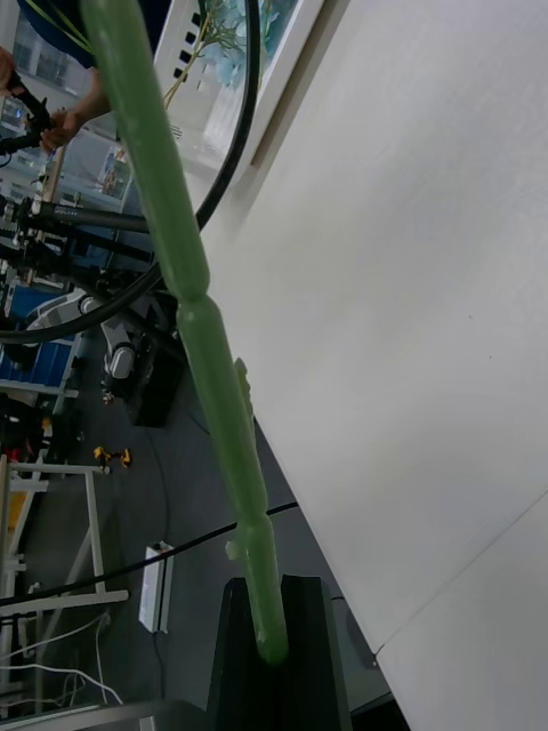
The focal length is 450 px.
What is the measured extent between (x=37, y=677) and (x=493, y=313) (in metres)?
4.691

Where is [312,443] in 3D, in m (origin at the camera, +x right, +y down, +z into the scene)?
(0.039, 0.068, 0.397)

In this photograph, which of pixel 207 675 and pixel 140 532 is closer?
pixel 207 675

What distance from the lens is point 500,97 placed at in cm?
29.5

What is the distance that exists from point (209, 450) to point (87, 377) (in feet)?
8.994

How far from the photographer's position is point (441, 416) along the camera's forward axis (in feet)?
0.965

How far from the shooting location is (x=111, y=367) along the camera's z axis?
2578 millimetres

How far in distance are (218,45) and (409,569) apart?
26.65 inches

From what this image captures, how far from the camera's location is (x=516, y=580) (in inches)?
9.39

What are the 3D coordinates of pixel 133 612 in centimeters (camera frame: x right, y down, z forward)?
(-77.1, 140.4, 254.0)

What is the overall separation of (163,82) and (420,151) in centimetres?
51.5

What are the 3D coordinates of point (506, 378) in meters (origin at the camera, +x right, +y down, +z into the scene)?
(0.140, 0.007, 0.262)

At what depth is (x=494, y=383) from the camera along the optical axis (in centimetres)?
26.7

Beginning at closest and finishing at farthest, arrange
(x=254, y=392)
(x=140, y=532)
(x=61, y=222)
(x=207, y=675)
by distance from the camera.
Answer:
1. (x=254, y=392)
2. (x=61, y=222)
3. (x=207, y=675)
4. (x=140, y=532)

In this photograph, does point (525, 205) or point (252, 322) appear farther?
point (252, 322)

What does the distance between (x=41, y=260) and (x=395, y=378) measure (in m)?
1.135

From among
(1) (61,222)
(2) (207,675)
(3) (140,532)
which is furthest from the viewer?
(3) (140,532)

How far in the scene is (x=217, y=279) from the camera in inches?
24.54

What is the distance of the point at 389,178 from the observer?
370 millimetres

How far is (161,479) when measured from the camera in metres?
2.521

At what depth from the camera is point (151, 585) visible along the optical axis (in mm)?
2206

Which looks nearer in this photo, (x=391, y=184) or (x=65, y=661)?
(x=391, y=184)

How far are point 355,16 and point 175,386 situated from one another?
7.457ft
